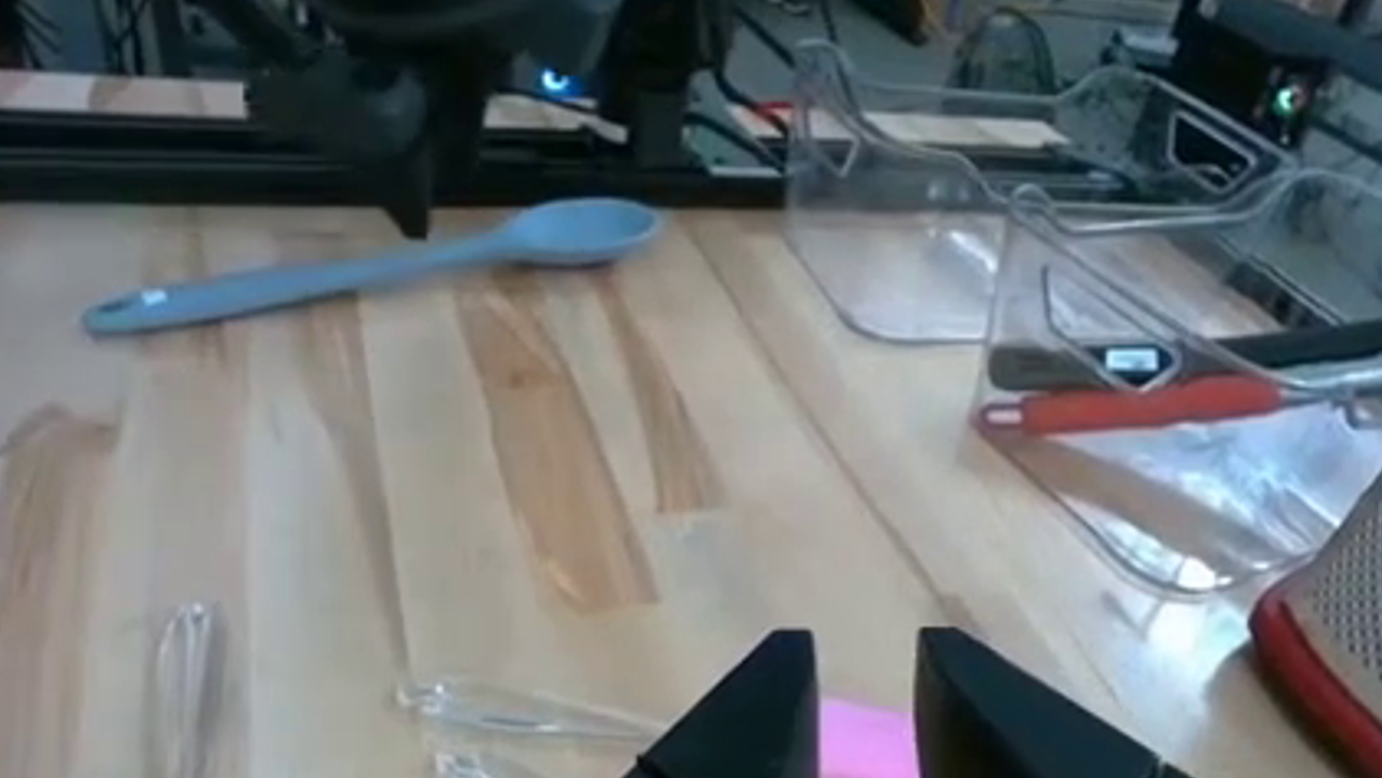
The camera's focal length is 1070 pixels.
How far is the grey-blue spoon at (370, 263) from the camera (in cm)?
51.4
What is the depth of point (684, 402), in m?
0.480
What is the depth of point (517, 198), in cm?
60.7
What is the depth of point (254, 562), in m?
0.357
